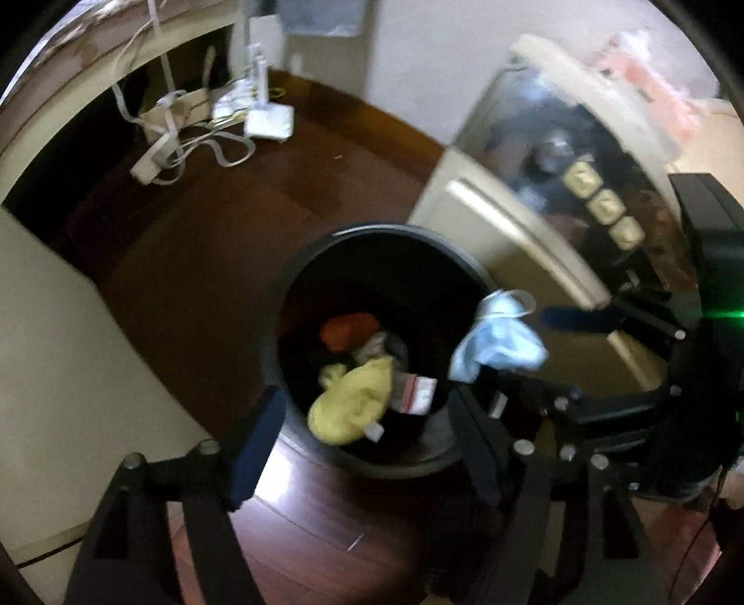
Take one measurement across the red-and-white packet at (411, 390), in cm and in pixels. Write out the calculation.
Actual size ≈ 5.1 cm
Endpoints: (405, 413), (416, 374)
Apparent size = √((416 − 405)² + (413 − 374)²) = 41 px
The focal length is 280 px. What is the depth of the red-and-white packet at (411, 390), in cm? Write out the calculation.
Depth = focal length × actual size ÷ apparent size = 280 × 5.1 ÷ 41 = 34.8 cm
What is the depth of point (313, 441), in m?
0.208
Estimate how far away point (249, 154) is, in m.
0.553
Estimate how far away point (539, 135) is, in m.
0.164
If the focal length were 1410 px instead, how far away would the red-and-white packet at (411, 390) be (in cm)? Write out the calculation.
Depth = focal length × actual size ÷ apparent size = 1410 × 5.1 ÷ 41 = 175.4 cm
